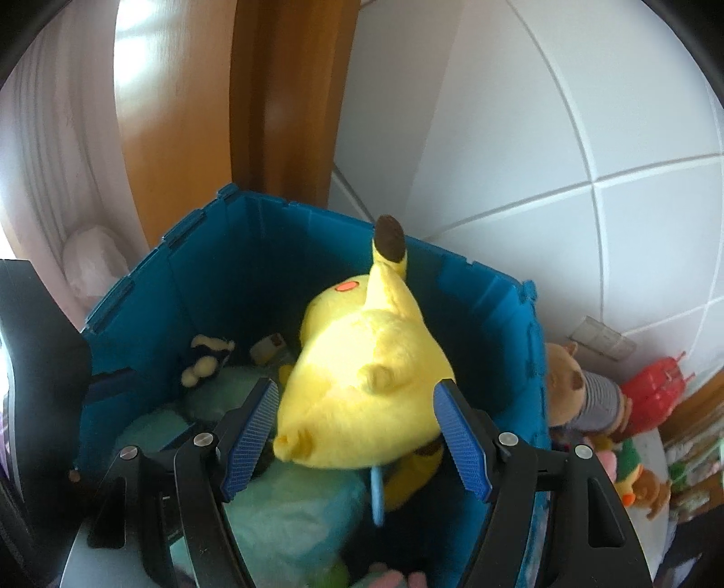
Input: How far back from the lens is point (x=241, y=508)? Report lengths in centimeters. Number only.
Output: 14.4
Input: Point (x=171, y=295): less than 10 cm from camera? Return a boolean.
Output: false
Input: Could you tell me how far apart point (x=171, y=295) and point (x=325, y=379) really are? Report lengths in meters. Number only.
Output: 0.192
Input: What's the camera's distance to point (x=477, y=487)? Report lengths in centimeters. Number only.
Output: 6.5
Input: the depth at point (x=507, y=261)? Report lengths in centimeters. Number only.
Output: 46.8
